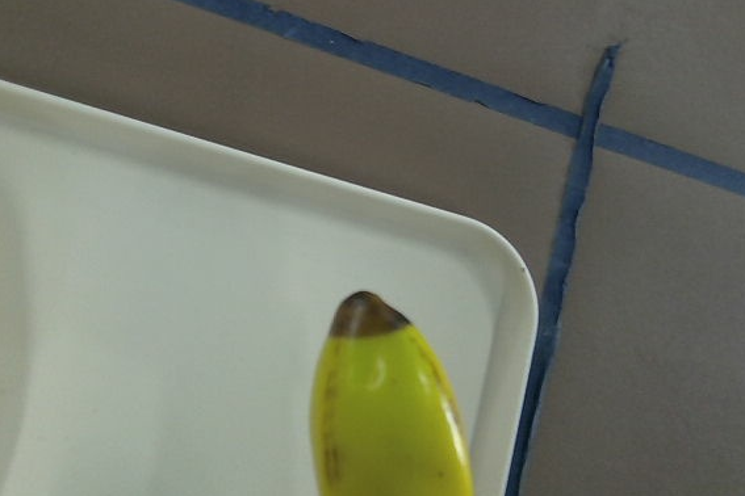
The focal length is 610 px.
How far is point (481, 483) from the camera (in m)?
0.224
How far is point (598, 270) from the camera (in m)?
0.245
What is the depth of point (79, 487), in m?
0.202
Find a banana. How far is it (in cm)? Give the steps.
Location: (388, 438)
Endpoints: (310, 428), (457, 412)
Apparent size = sqrt((457 - 310)^2 + (428 - 412)^2) = 148 px
Real size: about 3.5 cm
Depth = focal length * real size / apparent size = 610 * 3.5 / 148 = 14.4 cm
